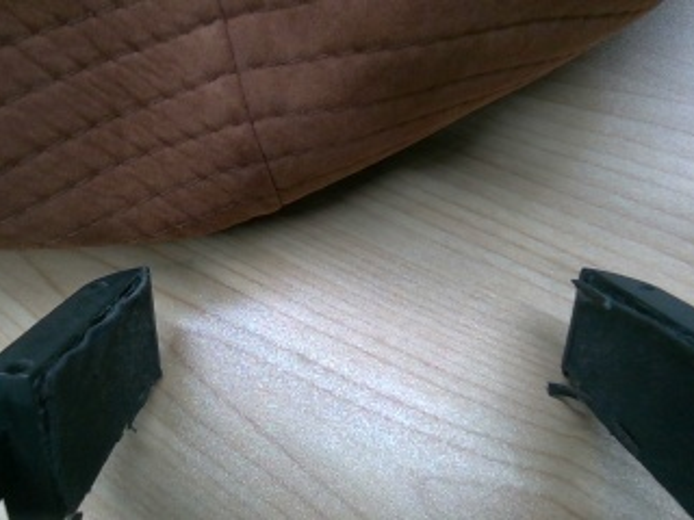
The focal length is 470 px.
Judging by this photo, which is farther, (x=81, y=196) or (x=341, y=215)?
(x=341, y=215)

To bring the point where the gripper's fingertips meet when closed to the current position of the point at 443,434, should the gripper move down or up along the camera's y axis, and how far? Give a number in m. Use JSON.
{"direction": "down", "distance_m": 0.031}

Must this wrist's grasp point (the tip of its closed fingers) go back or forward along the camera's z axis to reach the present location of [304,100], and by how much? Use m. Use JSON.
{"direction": "back", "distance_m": 0.026}

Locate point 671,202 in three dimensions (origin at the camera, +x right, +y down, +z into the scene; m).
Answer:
(0.089, -0.016, 0.134)

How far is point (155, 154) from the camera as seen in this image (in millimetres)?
88

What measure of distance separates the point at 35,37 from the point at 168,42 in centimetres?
2.0

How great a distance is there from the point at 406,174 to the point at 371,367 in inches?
2.26

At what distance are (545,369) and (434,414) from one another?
0.028 m

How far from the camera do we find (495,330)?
0.115m

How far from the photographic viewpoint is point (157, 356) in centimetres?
9.3

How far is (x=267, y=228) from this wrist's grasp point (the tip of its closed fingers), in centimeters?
3.1

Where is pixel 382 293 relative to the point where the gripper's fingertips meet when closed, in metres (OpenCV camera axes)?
(0.007, 0.002, 0.006)

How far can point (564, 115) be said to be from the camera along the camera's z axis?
149mm

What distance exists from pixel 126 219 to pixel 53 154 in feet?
0.060

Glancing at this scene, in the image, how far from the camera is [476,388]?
4.28 inches

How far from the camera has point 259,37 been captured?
0.259 feet

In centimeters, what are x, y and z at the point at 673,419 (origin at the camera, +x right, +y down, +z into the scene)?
(4.5, 2.2, 6.8)

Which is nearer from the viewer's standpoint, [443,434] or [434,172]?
[443,434]

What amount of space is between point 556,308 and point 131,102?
0.105m

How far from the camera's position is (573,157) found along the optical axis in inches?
5.58

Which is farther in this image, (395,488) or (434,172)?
(434,172)

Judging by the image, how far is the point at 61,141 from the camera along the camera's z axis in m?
0.081

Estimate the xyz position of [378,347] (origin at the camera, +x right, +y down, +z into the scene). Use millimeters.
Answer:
(7, 21, 112)

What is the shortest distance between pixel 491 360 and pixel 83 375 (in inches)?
3.37

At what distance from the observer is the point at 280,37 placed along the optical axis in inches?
3.14
